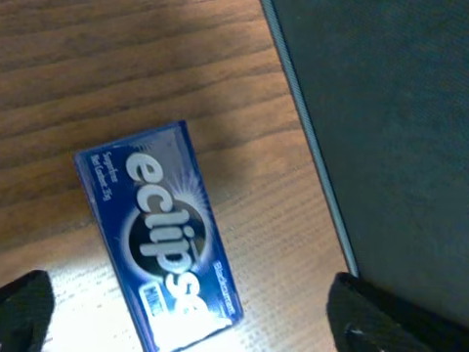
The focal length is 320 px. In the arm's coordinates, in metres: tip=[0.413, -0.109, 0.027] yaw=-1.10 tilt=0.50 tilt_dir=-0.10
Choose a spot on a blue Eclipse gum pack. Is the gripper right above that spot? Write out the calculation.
Blue Eclipse gum pack: pixel (157, 230)
Going straight down, the gripper lands at: (174, 274)
Error right in the image ≈ -0.006 m
Error up in the image ≈ 0.015 m
Image right, in the arm's axes = (cos(yaw), sin(yaw)) = (cos(-1.10), sin(-1.10)) = (0.454, -0.891)
Image up, in the arm's axes = (-sin(yaw), cos(yaw)) = (0.891, 0.454)
Move = error right · image right + error up · image up = -0.006 · (0.454, -0.891) + 0.015 · (0.891, 0.454) = (0.011, 0.012) m
New position = tip + move = (0.413, -0.109) + (0.011, 0.012) = (0.424, -0.097) m
Distance to move = √(0.011² + 0.012²) = 0.016 m
Lined up (within 0.02 m)? 0.016 < 0.02, so yes
